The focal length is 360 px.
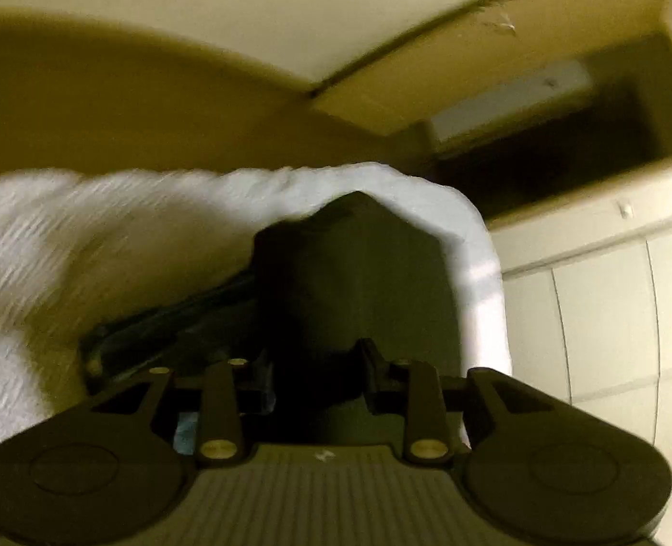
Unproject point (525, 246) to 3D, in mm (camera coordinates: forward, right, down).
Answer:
(1624, 956, -128)

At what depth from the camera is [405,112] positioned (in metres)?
1.580

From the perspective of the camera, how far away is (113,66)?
0.732 m

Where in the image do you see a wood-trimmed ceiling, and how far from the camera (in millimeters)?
(283,6), 818 millimeters

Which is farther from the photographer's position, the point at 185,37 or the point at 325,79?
the point at 325,79

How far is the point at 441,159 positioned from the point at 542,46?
1.356m

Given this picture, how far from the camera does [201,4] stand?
2.353ft

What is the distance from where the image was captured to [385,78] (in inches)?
49.21

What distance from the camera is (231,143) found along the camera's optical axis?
103.4cm

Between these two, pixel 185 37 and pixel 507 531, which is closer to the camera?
pixel 507 531

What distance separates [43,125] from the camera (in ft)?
1.891

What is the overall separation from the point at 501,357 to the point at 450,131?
74.29 inches

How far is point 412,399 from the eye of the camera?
0.268ft

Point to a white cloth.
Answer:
[91,241]

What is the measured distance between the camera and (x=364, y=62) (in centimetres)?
115.4

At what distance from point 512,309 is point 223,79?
171.6 cm

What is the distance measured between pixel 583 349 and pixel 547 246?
0.611 m

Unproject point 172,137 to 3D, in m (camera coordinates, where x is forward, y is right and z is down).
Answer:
(0.871, -0.454, -0.377)

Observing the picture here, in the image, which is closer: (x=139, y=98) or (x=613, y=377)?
(x=139, y=98)
